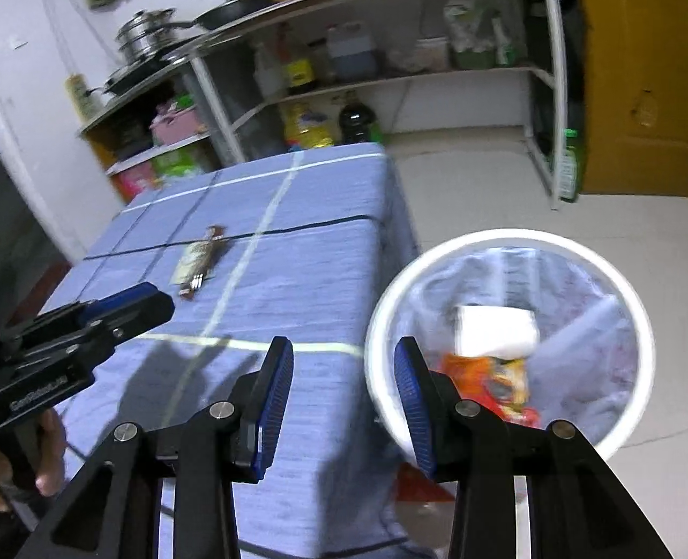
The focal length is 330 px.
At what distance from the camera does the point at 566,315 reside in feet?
0.905

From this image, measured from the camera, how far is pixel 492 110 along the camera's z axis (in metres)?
1.083

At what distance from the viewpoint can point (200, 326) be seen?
29.7 cm

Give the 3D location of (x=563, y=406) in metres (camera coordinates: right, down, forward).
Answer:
(0.239, 0.141, 0.282)

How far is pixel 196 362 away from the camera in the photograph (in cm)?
26.5

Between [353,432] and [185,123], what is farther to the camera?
[185,123]

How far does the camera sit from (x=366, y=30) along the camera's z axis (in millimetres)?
847

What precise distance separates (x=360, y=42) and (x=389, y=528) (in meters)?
1.200

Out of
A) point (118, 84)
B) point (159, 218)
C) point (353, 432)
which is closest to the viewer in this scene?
point (353, 432)

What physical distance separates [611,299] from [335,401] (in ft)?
0.826

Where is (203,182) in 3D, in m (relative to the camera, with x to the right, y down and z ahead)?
(-0.262, -0.179, 0.555)

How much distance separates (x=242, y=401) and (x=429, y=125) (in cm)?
135.2

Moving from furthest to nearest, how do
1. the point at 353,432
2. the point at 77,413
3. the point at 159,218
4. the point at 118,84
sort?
the point at 118,84 → the point at 159,218 → the point at 77,413 → the point at 353,432

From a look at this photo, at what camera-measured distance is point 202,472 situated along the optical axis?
5.7cm

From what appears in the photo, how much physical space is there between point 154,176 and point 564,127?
149.8cm

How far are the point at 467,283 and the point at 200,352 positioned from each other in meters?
0.272

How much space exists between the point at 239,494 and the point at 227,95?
1113mm

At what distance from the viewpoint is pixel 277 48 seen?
36.97 inches

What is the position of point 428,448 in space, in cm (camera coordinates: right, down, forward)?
(2.1, 4.2, 7.1)

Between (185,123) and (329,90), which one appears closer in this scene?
(185,123)

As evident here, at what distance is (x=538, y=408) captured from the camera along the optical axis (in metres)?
0.315

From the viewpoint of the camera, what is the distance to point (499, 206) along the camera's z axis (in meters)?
0.933

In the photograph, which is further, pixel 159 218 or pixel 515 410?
pixel 159 218
